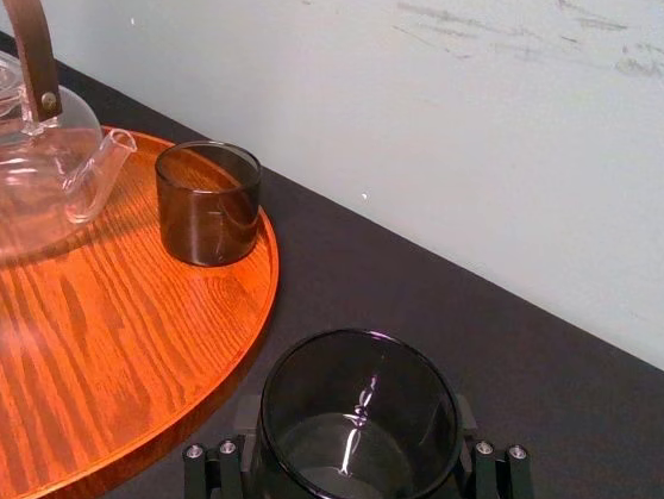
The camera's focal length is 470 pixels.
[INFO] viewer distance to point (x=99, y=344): 0.251 m.
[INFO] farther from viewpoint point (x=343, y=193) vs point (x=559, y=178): Point (x=343, y=193).
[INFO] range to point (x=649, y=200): 0.288 m.
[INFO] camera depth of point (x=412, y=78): 0.342 m.
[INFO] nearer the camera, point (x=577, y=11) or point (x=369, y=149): Point (x=577, y=11).
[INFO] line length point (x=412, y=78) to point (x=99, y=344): 0.270 m.
